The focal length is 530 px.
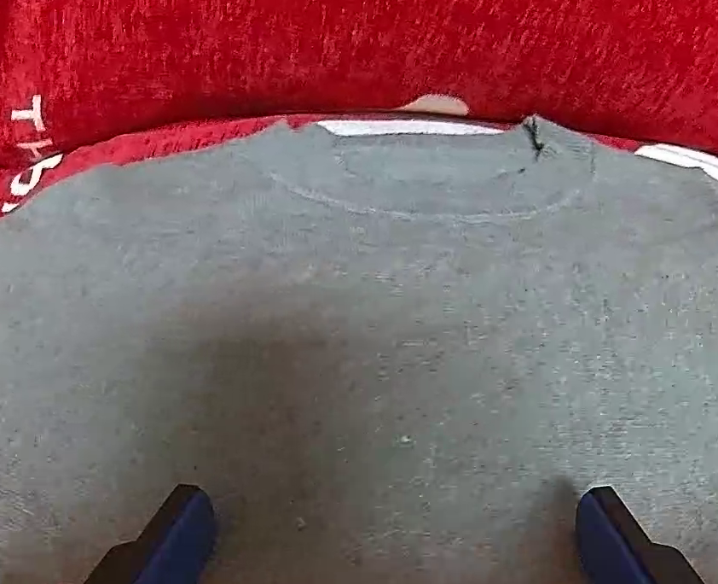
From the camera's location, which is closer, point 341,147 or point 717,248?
point 717,248

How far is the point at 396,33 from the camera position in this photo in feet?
0.801

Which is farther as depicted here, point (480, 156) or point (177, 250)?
point (480, 156)

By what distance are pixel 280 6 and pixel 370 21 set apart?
0.045m

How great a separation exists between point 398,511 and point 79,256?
0.523 ft

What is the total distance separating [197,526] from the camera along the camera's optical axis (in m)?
0.103

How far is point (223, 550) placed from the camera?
0.382 ft

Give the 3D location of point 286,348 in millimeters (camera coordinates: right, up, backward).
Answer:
(-23, -18, -163)

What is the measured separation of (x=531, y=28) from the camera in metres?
0.237

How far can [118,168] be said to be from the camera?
0.232m

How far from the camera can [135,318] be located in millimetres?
172

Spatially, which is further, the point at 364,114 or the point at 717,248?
the point at 364,114

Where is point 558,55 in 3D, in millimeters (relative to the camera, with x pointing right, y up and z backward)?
(104, 130, -248)

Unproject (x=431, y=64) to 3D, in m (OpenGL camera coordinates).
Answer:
(0.037, 0.122, -0.261)

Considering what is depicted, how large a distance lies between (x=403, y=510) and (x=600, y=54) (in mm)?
252

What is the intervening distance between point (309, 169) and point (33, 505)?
180 millimetres

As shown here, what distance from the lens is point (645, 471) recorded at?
126mm

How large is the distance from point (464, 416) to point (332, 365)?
4.3 cm

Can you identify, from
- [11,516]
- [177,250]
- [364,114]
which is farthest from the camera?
[364,114]

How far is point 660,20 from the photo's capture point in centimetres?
22.4

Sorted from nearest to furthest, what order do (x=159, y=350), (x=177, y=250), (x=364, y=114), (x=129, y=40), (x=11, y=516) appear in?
(x=11, y=516) < (x=159, y=350) < (x=177, y=250) < (x=129, y=40) < (x=364, y=114)

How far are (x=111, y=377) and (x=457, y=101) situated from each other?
0.231m

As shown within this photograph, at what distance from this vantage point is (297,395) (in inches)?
5.91
